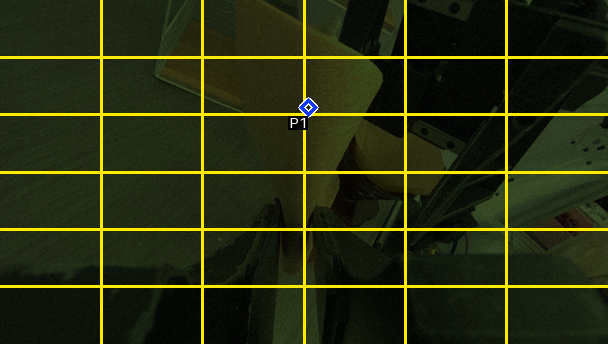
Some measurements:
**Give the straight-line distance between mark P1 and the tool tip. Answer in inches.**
Approximately 2.4 inches

